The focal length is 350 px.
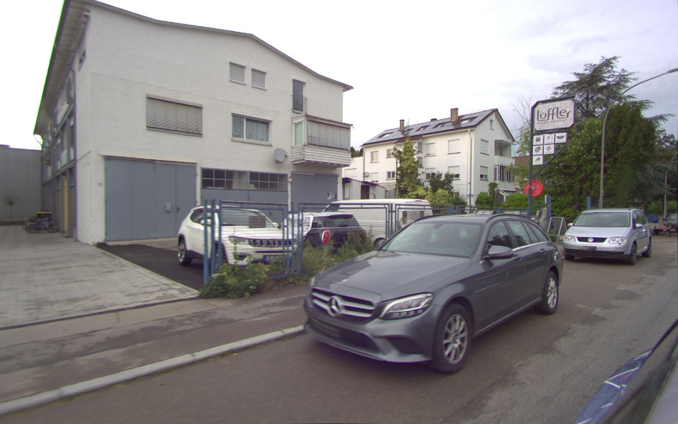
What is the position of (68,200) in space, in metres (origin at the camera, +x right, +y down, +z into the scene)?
(-16.21, -0.42, 21.34)

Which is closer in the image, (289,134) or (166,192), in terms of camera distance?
(166,192)

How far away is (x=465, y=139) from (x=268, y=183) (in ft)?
79.1

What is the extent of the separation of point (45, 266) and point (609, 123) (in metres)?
31.2

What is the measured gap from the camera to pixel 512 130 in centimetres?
4225

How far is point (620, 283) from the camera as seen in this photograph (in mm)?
7271

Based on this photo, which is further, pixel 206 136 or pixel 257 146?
pixel 257 146

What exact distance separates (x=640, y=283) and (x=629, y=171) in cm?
2251

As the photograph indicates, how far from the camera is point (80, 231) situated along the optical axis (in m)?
17.3

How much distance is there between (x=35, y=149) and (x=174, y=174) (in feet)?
122

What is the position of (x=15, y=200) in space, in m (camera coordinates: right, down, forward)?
(-36.40, -0.77, 40.01)

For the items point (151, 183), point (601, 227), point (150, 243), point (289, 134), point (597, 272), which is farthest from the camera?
point (289, 134)

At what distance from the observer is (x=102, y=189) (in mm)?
14530

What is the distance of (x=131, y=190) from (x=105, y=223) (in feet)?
5.38

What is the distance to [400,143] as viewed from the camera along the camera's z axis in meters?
41.9

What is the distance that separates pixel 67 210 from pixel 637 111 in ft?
122

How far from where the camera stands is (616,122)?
23685 mm

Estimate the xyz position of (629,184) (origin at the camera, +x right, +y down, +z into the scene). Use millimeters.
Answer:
(20870, -1552, 24775)

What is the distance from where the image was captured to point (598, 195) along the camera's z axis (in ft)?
82.8

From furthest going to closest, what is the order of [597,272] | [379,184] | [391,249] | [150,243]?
[379,184], [150,243], [597,272], [391,249]

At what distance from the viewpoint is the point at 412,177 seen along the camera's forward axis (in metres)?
36.5

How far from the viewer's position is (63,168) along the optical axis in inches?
894

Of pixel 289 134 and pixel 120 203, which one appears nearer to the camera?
pixel 120 203
